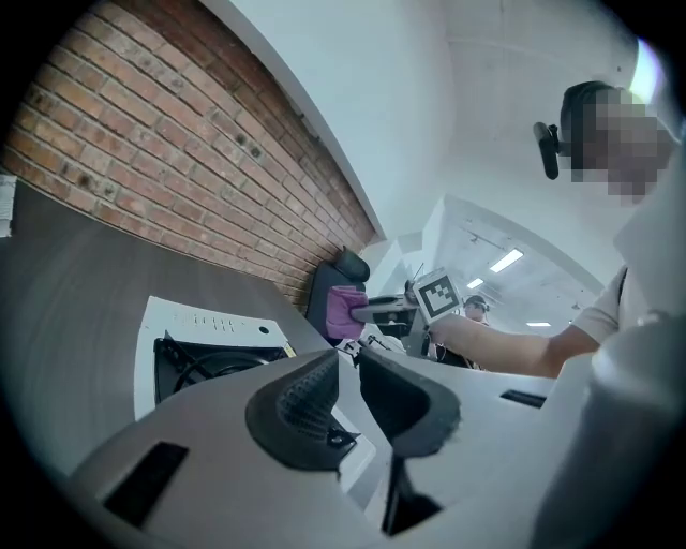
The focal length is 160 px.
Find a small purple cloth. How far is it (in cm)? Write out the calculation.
Position in the image: (344, 298)
Endpoints: (346, 337), (348, 286)
Apparent size = √((348 − 346)² + (337 − 286)²) = 51 px
Physical size ≈ 10.2 cm
Distance = focal length × physical size / apparent size = 160 × 10.2 / 51 = 32.0 cm
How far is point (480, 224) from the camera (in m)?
2.384
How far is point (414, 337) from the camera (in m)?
0.252
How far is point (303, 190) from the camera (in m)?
0.700
